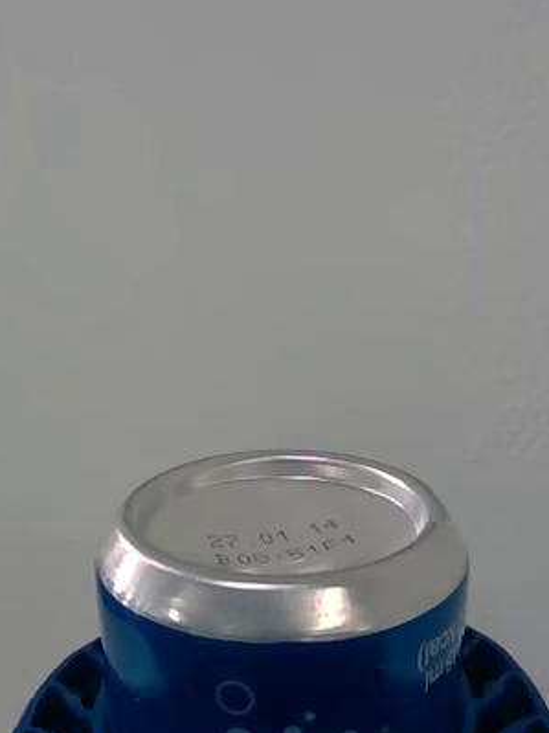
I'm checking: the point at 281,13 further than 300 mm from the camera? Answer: Nope
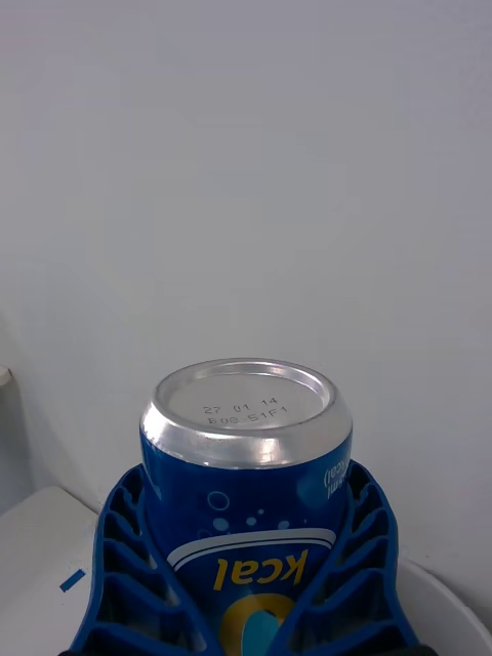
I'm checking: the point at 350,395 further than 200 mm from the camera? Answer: Yep
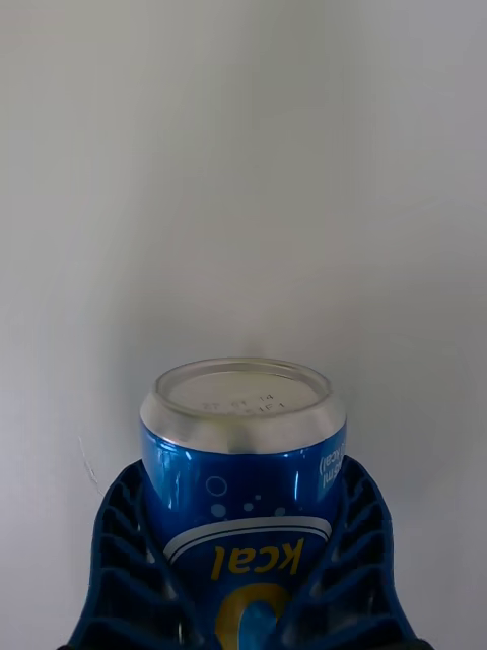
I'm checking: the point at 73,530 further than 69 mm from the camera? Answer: Yep
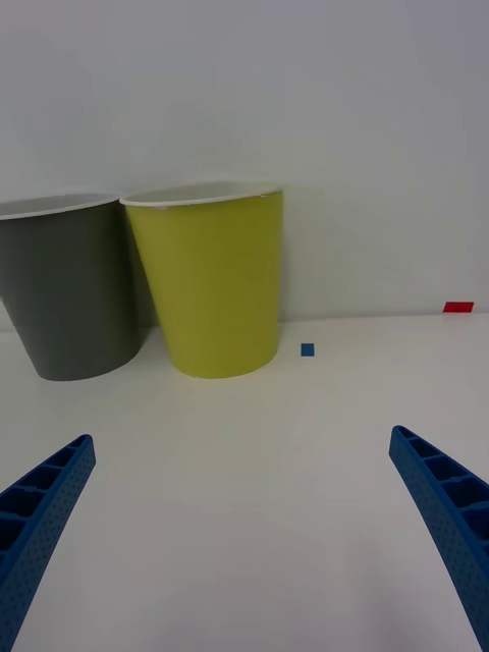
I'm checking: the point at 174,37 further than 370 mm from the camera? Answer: Yep
